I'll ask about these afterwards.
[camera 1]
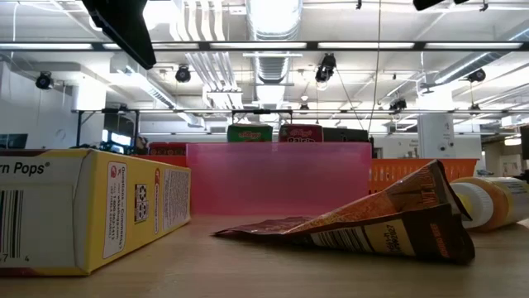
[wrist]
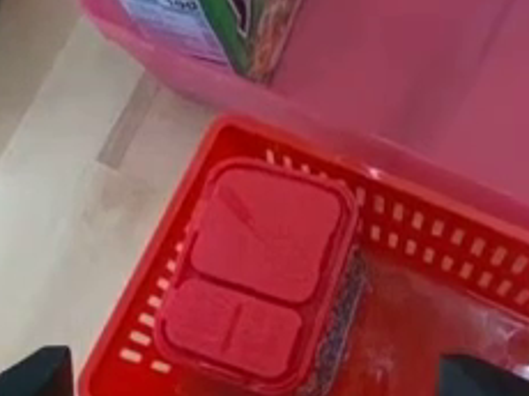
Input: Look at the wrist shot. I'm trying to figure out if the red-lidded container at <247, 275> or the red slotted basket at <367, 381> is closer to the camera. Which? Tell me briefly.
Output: The red-lidded container is closest.
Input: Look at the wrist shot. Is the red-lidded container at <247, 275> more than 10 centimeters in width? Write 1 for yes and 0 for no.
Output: 0
